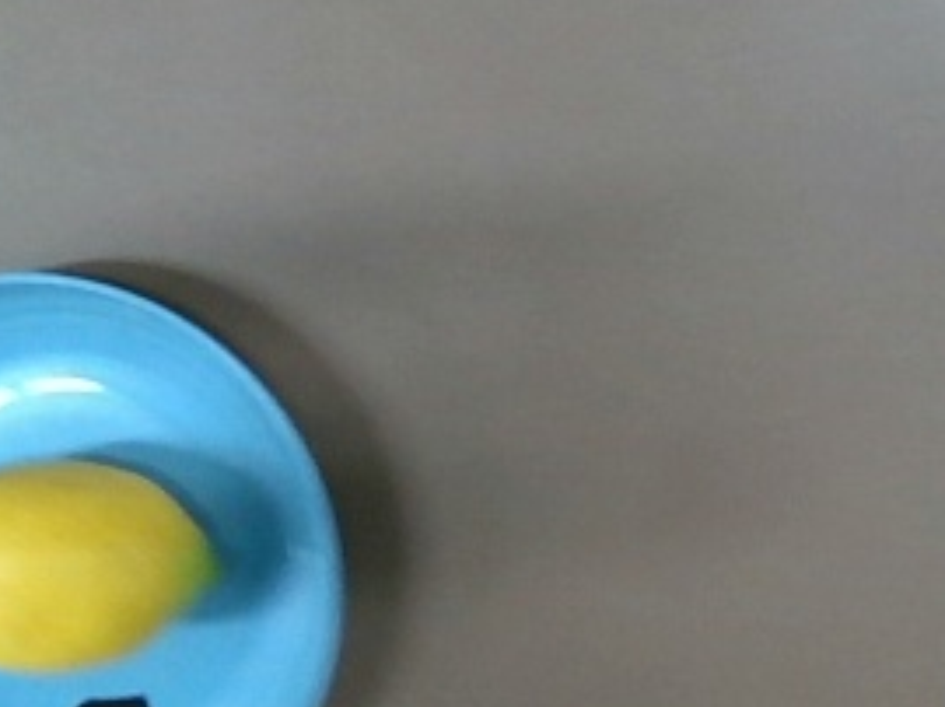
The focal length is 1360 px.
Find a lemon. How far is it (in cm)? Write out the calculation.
Location: (57, 565)
Edges: (49, 462), (78, 670)
Span in the image = sqrt((78 - 49)^2 + (670 - 462)^2) = 210 px
Actual span ≈ 6.3 cm
Distance = focal length * actual span / span in the image = 1360 * 6.3 / 210 = 40.8 cm
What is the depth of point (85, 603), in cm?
40.2
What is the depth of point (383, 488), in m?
0.448
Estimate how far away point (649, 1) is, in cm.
42.6
